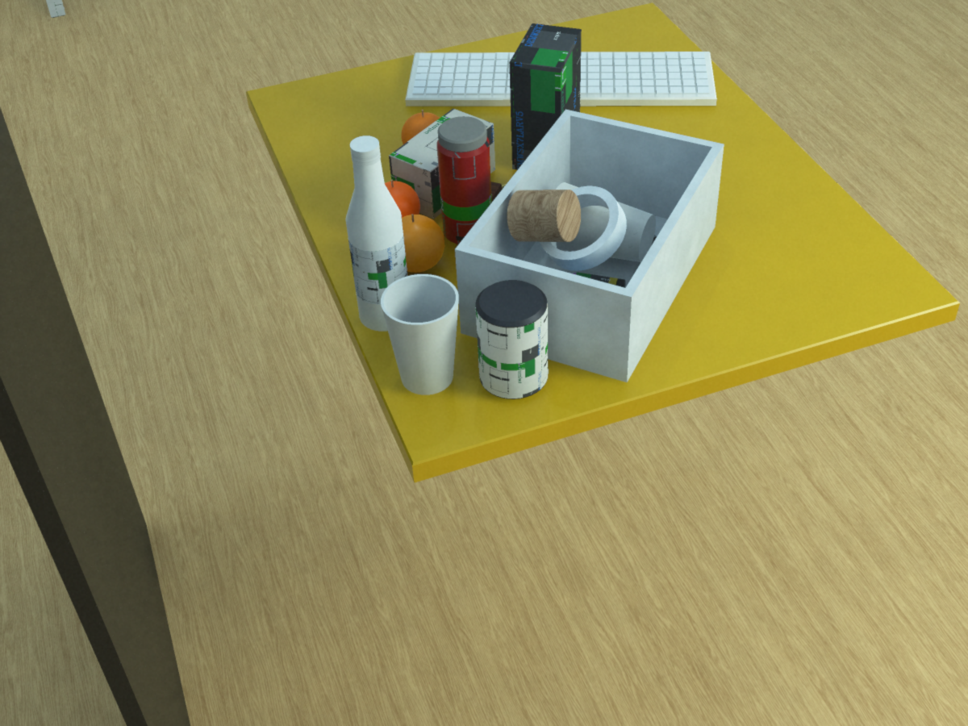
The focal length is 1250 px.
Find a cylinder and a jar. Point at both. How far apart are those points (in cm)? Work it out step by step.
Cylinder: pixel (544, 215), depth ≈ 135.4 cm
Jar: pixel (463, 174), depth ≈ 144.5 cm
Gap across the image ≈ 10.7 cm
Depth gap = 144.5 - 135.4 = 9.1 cm
Straight-line distance = √(gap across the image² + depth gap²) = √(10.7² + 9.1²) = 14.0 cm
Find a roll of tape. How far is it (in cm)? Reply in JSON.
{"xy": [605, 240], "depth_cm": 136.7}
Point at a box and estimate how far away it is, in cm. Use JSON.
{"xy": [542, 85], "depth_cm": 153.9}
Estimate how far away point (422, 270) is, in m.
1.47
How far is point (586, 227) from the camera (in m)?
1.44
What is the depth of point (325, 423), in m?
2.50
